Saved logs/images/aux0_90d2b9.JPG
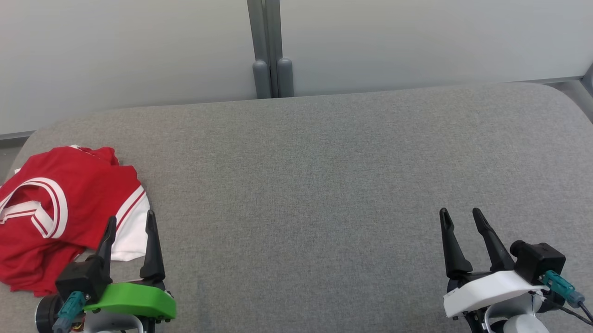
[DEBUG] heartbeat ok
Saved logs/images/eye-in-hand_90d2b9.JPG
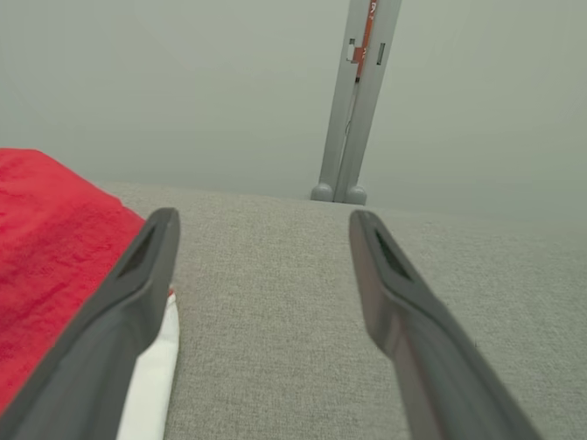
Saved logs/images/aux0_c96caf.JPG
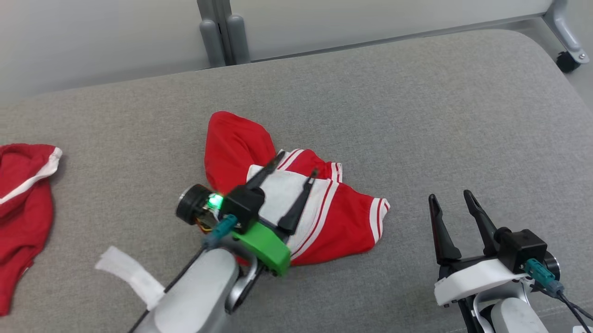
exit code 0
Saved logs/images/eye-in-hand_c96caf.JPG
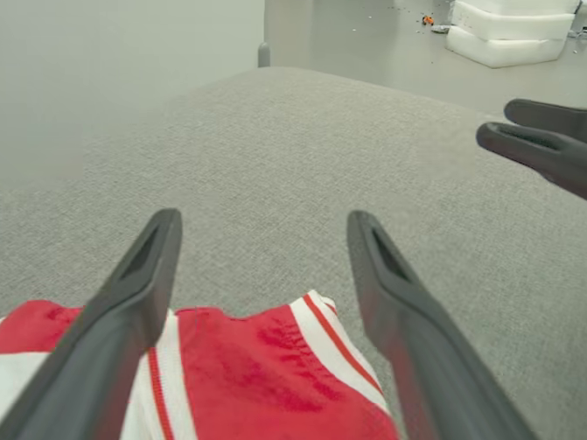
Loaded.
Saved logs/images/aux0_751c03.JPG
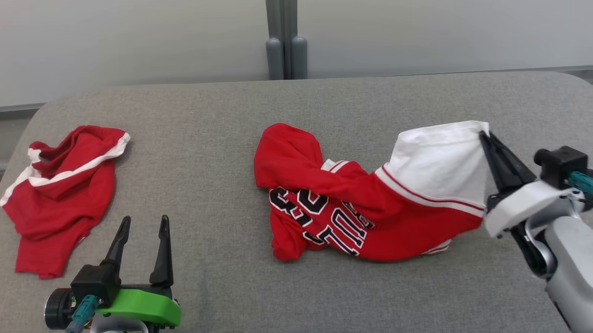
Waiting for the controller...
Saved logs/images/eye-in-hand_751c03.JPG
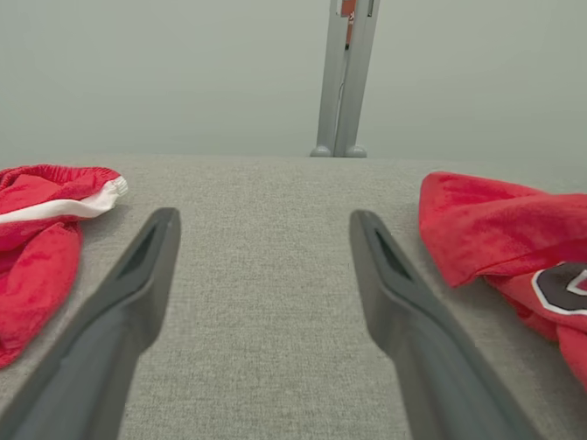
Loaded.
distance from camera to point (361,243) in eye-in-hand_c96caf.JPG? 3.9 in
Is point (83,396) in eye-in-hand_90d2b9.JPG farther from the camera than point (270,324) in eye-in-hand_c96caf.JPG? no
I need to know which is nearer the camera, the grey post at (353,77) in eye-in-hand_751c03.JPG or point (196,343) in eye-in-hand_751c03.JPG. point (196,343) in eye-in-hand_751c03.JPG
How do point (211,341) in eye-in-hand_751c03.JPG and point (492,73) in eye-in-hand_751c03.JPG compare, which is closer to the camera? point (211,341) in eye-in-hand_751c03.JPG
